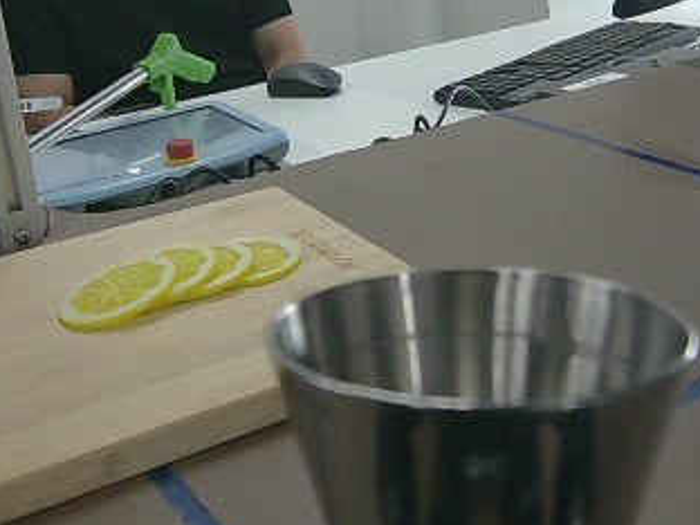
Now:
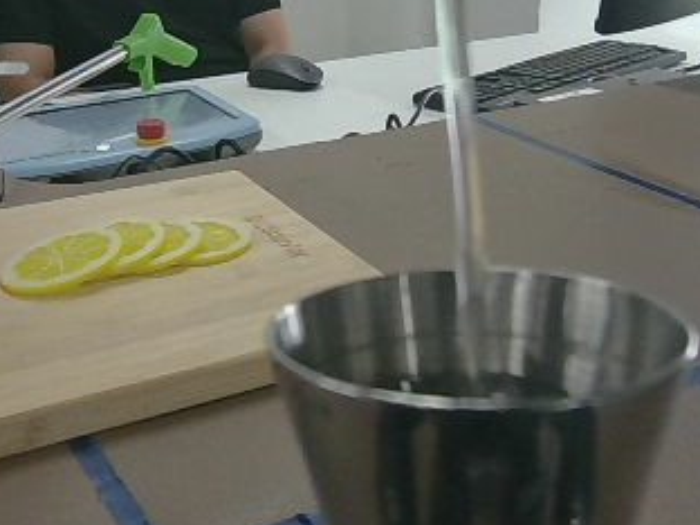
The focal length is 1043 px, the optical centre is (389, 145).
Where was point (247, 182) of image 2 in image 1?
[288, 198]
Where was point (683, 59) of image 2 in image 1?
[699, 34]
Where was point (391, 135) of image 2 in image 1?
[422, 138]
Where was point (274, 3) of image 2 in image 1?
[286, 10]
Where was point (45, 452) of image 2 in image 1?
[127, 484]
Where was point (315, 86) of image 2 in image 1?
[334, 91]
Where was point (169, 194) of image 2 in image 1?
[213, 216]
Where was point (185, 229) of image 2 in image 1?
[234, 251]
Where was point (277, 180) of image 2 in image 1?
[316, 193]
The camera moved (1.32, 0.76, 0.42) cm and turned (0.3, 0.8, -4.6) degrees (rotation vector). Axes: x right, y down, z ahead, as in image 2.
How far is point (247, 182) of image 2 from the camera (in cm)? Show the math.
Match in image 1: (288, 198)
Lens distortion: small
With the camera's turn undone = (288, 198) rotated by (-0.3, -0.8, 4.6) degrees = (269, 195)
Shift in x = 269 - 247 = 22 px
Pixels from centre = 269 - 389 = -120 px
Depth = (focal length · move right - pixels from centre · move ahead) / shift = (1043 · 1.32 - (-120) · 0.42) / 22 = (1376.76 - (-50.4)) / 22 = 1427.16 / 22 = 64.9 cm
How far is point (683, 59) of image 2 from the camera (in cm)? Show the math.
Match in image 1: (699, 34)
Lens distortion: small
With the camera's turn undone = (699, 34) rotated by (-0.3, -0.8, 4.6) degrees = (691, 64)
Shift in x = 691 - 683 = 8 px, too small to triangulate
Estimated depth ≈ 149.7 cm
